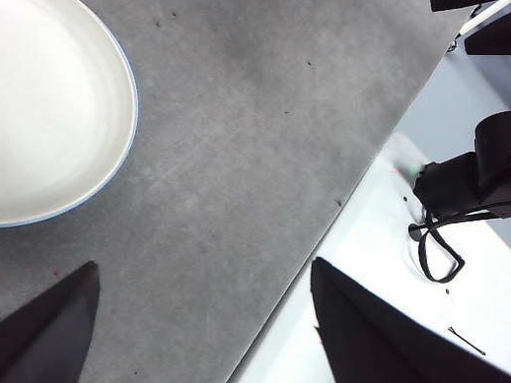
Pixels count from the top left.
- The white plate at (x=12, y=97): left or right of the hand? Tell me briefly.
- The white plate? left.
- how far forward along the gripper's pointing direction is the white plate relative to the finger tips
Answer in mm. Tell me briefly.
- Around 208 millimeters forward.
